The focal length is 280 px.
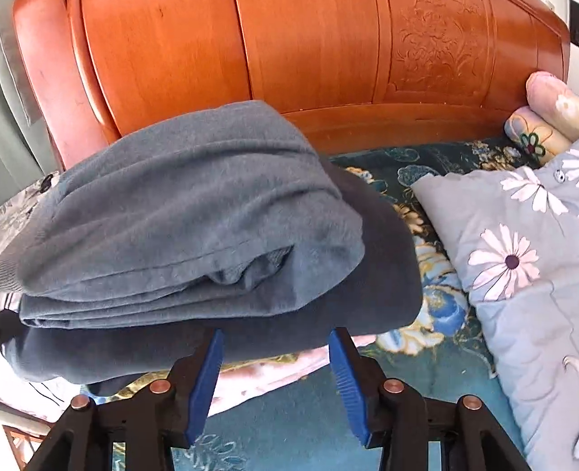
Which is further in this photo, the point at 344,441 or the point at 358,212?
the point at 344,441

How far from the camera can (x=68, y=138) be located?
405 mm

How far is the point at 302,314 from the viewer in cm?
17.5

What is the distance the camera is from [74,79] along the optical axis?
0.331 meters

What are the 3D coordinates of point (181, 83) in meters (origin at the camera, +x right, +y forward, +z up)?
(-0.185, 0.412, 0.275)

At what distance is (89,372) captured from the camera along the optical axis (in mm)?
155

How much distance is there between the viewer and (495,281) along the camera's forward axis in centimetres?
30.8

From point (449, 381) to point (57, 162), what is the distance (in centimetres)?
81.7

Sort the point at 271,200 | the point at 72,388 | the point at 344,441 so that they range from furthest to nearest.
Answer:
the point at 72,388 > the point at 344,441 > the point at 271,200

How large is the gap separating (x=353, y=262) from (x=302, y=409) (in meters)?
0.241

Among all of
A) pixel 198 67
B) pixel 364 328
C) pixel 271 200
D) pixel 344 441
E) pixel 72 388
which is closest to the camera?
pixel 271 200

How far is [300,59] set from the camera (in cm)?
44.1

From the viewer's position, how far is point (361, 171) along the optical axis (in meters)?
0.569

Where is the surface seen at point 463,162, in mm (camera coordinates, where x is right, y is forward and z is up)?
(446, 592, 198)

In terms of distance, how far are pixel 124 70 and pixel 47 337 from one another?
17.15 inches

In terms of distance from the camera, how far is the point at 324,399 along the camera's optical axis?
0.296 meters

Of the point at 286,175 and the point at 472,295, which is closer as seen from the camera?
the point at 286,175

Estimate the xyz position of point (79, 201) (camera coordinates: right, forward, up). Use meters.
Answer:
(-0.142, 0.148, 0.027)

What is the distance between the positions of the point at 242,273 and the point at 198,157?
0.258 ft

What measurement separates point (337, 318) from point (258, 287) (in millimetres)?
59

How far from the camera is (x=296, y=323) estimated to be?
0.581ft

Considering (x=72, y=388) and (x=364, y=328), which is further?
(x=72, y=388)

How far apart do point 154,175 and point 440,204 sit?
424mm
